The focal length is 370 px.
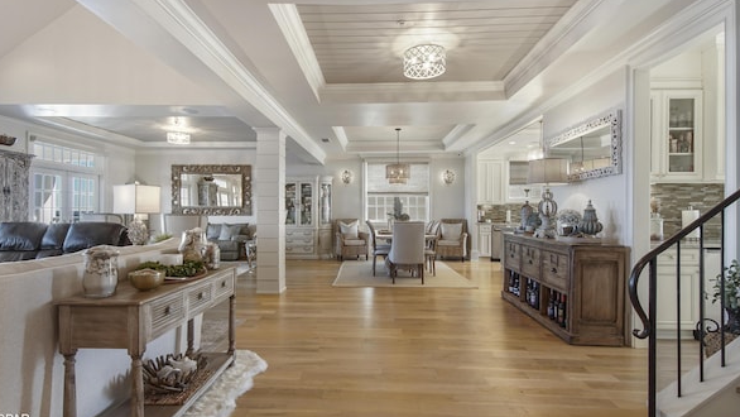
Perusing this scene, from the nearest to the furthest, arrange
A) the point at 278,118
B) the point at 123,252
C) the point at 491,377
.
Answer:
the point at 123,252 < the point at 491,377 < the point at 278,118

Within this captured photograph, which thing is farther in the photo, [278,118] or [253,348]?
[278,118]

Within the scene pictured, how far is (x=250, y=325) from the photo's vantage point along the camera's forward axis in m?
3.74

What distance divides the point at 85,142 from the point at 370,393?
7675 mm

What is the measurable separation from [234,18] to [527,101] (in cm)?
353

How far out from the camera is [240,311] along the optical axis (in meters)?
4.25

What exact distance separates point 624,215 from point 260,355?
11.1 feet

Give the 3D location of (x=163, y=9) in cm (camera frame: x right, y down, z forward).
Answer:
(-129, -124, 228)

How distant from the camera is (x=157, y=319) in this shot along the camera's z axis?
1.67 meters

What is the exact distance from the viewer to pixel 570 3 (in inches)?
114

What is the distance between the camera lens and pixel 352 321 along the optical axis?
390cm

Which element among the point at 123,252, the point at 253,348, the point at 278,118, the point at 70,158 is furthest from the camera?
the point at 70,158

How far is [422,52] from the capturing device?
343 cm

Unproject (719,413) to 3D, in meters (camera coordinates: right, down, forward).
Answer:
(1.57, 0.93, 1.71)

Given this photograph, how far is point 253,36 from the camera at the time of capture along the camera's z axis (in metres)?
2.84

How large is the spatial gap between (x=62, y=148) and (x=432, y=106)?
6745 mm

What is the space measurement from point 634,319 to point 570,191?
157 cm

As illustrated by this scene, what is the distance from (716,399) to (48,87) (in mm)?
6521

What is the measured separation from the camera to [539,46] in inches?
140

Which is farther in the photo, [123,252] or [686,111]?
[686,111]

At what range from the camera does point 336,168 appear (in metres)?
9.60

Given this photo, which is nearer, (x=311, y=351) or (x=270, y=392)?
(x=270, y=392)

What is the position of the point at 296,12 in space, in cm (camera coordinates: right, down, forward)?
(-59, -155, 290)
